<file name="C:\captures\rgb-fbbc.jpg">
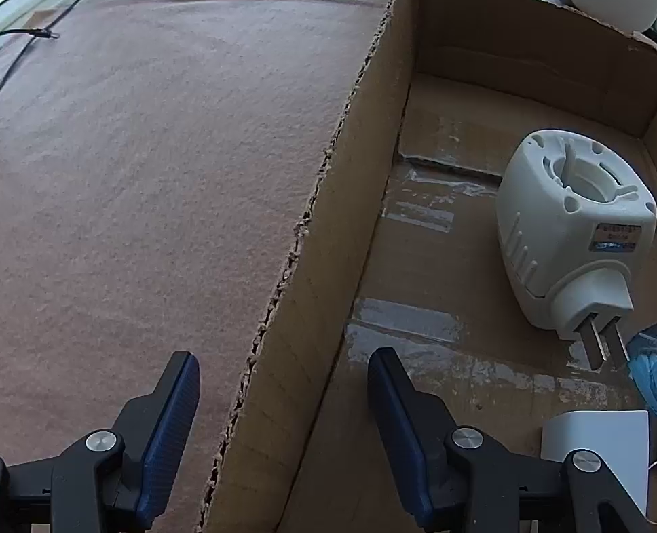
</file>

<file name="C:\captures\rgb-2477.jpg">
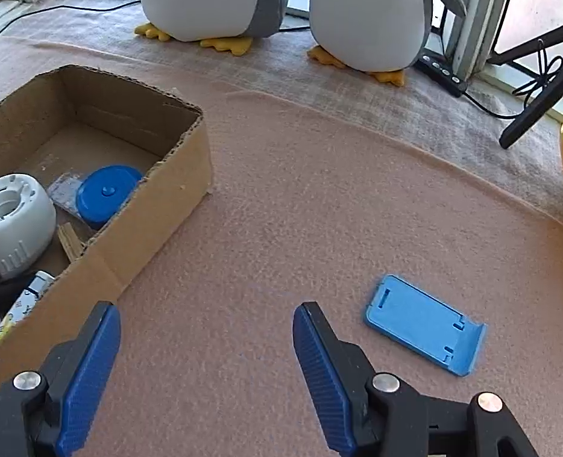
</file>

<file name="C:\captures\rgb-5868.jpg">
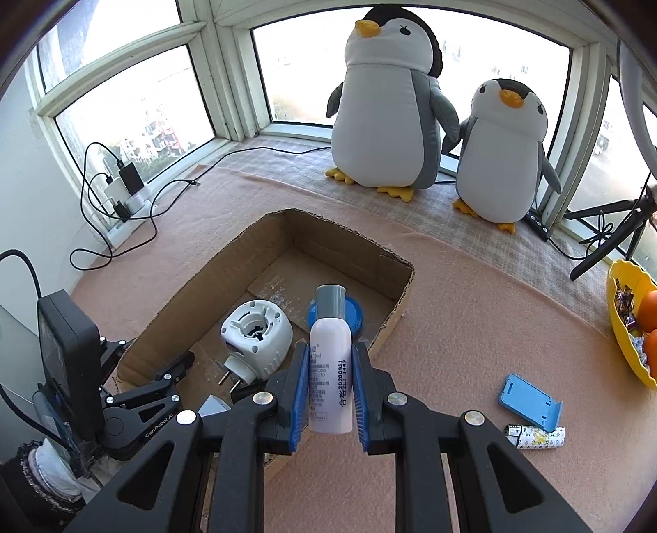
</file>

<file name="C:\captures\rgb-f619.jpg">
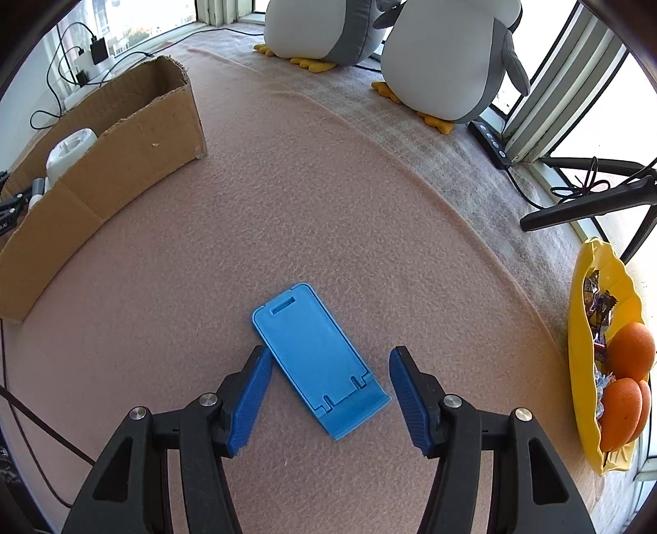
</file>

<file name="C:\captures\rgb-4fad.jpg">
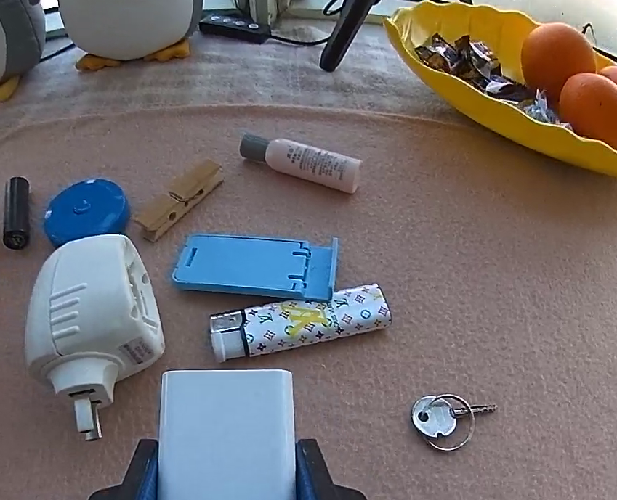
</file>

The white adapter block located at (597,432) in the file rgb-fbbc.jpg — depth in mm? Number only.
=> 97
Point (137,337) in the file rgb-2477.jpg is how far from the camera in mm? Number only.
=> 198
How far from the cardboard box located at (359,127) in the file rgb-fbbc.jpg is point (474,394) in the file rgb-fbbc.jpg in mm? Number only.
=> 93
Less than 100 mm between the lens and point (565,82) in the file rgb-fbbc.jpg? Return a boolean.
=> False
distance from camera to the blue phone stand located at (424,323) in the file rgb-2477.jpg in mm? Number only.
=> 211
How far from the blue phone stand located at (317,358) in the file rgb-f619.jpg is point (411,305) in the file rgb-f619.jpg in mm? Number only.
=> 63
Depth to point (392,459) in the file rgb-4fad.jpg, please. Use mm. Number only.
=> 172
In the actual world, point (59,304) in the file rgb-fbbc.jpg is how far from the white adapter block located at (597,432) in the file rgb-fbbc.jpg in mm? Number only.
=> 200
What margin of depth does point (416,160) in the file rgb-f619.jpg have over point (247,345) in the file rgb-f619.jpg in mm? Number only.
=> 63
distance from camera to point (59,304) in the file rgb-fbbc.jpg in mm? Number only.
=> 147
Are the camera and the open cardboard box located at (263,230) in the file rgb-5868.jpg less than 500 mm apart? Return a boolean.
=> True
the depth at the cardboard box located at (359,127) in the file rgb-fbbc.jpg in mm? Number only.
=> 123
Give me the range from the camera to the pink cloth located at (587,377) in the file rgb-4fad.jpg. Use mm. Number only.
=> 203
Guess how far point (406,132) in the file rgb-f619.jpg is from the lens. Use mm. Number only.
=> 200
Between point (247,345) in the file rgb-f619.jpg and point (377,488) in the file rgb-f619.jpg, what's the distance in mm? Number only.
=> 108
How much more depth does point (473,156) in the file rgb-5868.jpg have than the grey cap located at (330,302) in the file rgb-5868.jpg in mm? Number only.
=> 140
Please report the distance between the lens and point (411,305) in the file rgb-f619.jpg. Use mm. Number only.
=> 142
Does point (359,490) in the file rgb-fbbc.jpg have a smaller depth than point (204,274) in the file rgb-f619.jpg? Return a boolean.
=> True
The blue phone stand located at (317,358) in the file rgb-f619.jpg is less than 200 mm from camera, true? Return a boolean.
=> True
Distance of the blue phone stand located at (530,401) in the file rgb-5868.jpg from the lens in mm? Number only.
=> 167
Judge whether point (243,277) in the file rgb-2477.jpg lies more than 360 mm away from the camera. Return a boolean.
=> False
